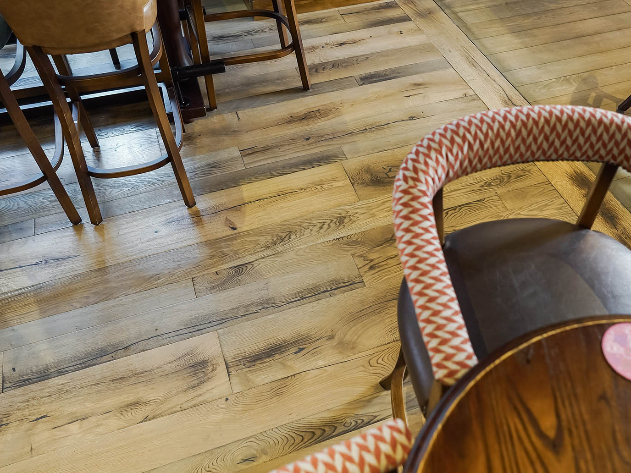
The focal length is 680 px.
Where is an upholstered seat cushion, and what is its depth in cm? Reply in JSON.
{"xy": [534, 285], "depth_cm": 141.3}
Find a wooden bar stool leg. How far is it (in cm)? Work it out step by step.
Location: (68, 130)
Endpoints: (35, 46), (99, 222)
Size in pixels = √((99 - 35)² + (222 - 46)²) = 187 px
Real size ≈ 53.0 cm
Depth = focal length × real size / size in pixels = 680 × 53.0 / 187 = 192.7 cm
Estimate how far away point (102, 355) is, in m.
1.836
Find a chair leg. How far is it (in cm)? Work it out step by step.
Location: (162, 114)
Endpoints: (139, 31), (190, 206)
Size in pixels = √((190 - 139)² + (206 - 31)²) = 182 px
Real size ≈ 52.7 cm
Depth = focal length × real size / size in pixels = 680 × 52.7 / 182 = 196.9 cm
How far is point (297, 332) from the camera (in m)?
1.891
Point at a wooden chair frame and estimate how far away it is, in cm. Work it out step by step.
Location: (111, 82)
Endpoints: (36, 46), (188, 206)
Size in pixels = √((188 - 36)² + (206 - 46)²) = 221 px
Real size ≈ 63.9 cm
Depth = focal length × real size / size in pixels = 680 × 63.9 / 221 = 196.6 cm
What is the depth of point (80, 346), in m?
1.851
